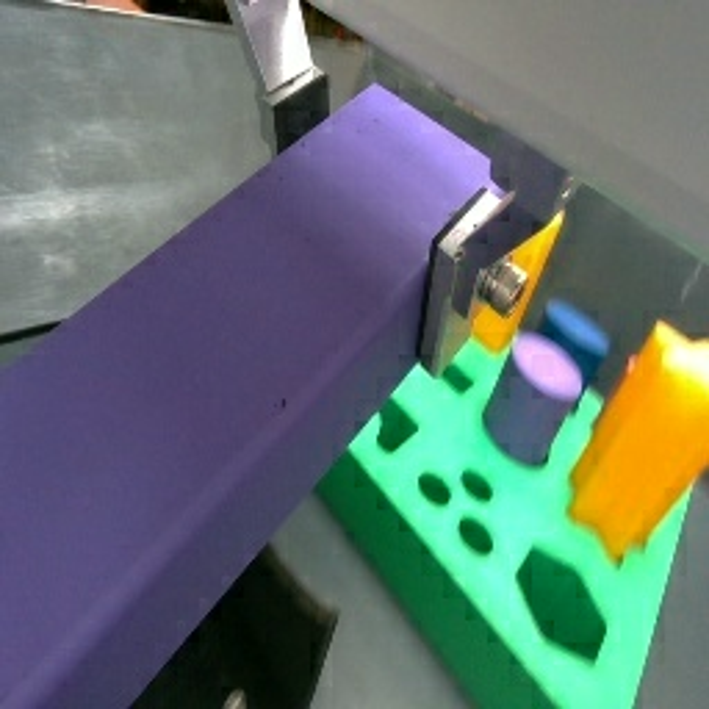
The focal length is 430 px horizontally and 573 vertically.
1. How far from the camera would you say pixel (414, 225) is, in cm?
approx. 11.3 centimeters
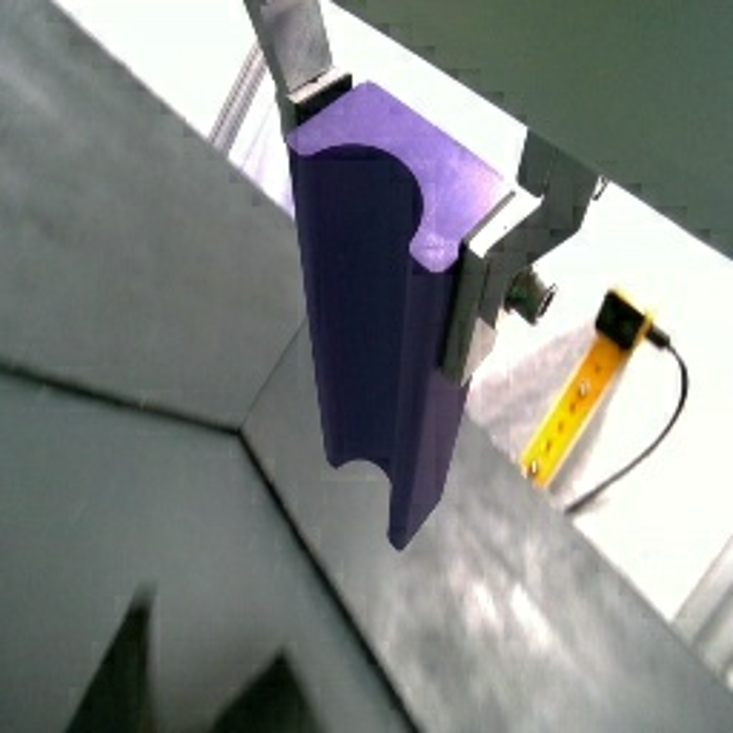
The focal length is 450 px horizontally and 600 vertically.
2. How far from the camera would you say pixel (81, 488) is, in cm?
approx. 26.3 centimeters
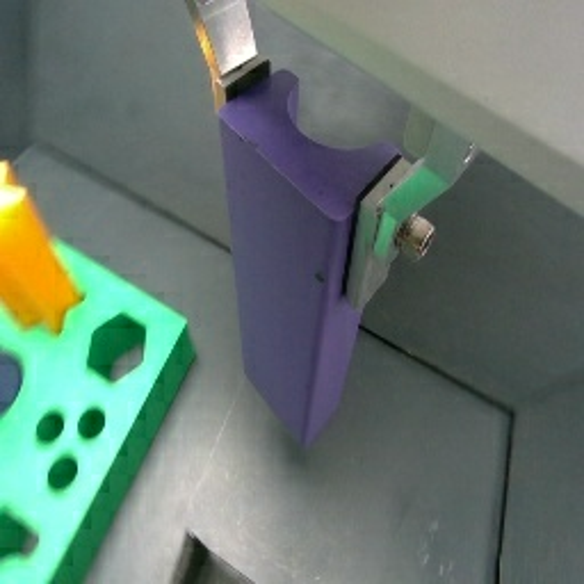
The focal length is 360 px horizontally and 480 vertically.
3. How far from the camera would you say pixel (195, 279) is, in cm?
approx. 40.0 centimeters
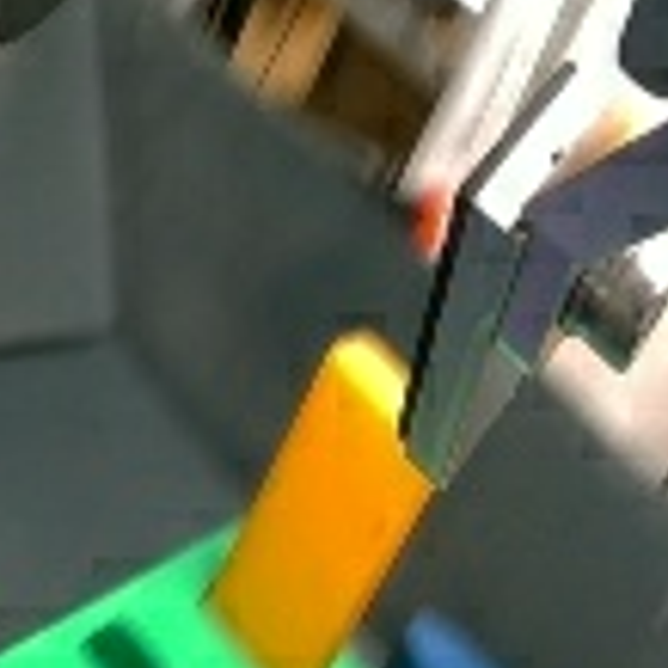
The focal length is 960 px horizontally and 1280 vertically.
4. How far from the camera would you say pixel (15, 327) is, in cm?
approx. 52.1 centimeters
